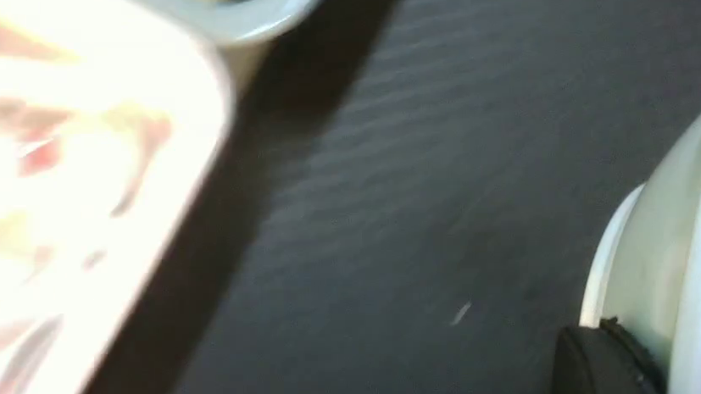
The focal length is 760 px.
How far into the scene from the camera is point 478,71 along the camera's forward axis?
1.220 ft

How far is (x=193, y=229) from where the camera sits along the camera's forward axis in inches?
14.12

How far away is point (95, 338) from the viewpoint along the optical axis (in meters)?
0.29

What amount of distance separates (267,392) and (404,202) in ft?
0.36

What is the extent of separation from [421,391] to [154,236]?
0.461 ft

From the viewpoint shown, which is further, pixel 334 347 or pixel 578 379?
pixel 334 347

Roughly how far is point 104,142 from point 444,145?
0.512ft

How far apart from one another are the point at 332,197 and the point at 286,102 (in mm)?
51

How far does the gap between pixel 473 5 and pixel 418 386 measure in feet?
0.61

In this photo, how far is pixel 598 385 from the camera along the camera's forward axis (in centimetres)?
9.5

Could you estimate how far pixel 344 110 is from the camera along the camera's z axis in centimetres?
36.9

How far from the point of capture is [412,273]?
1.174 ft

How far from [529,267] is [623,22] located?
12.9 centimetres

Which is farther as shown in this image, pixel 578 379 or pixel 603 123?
pixel 603 123

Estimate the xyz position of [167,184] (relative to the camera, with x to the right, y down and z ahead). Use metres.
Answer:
(-0.072, -0.005, 0.301)

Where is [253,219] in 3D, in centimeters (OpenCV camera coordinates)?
(-4.6, 1.1, 36.0)

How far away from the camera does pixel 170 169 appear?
30.2 cm

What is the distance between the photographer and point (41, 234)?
0.30m

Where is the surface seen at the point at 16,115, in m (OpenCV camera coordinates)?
(-0.133, -0.032, 0.304)

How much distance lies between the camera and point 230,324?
0.35 meters
